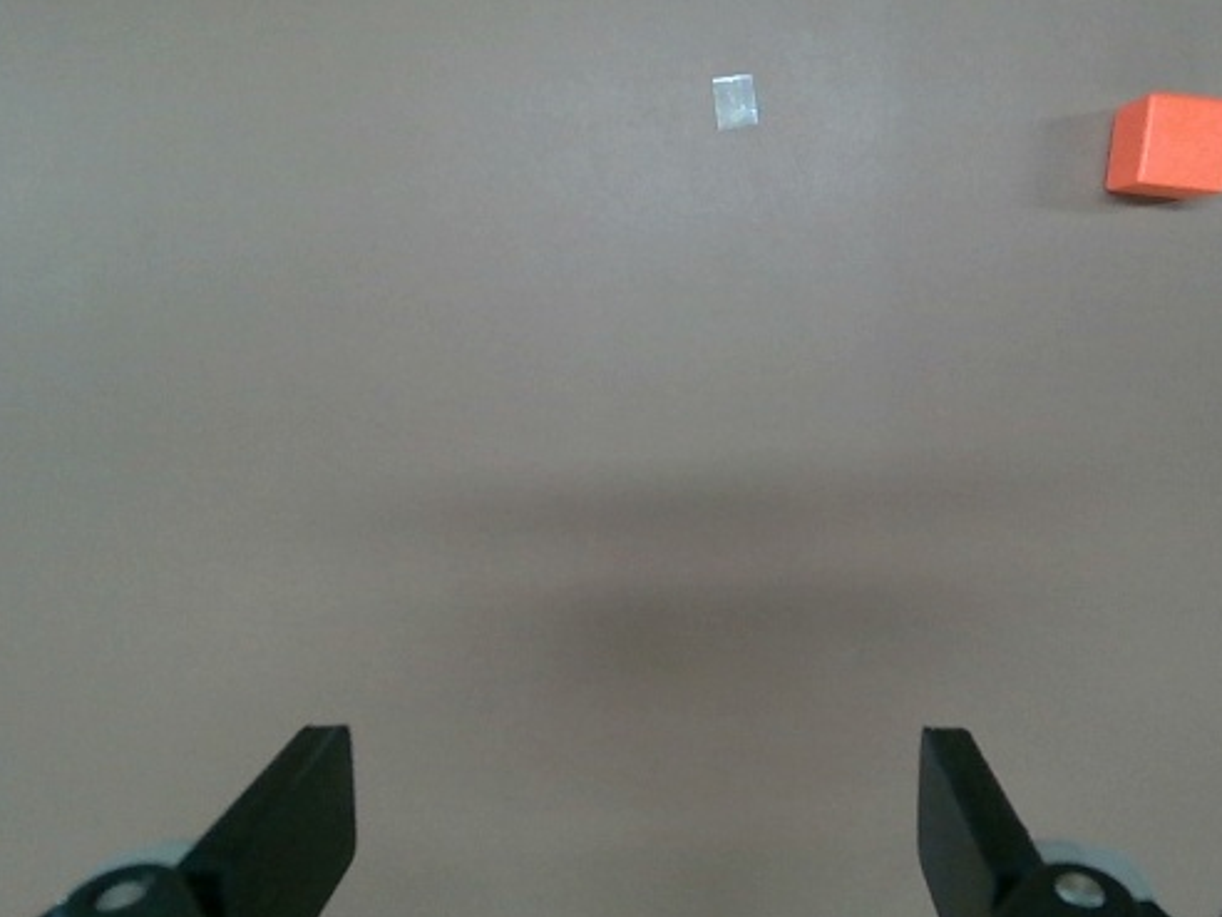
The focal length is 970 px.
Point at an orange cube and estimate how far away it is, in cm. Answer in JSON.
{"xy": [1171, 137], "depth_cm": 52.8}
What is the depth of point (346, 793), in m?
0.151
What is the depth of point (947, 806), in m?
0.133
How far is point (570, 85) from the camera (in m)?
0.569
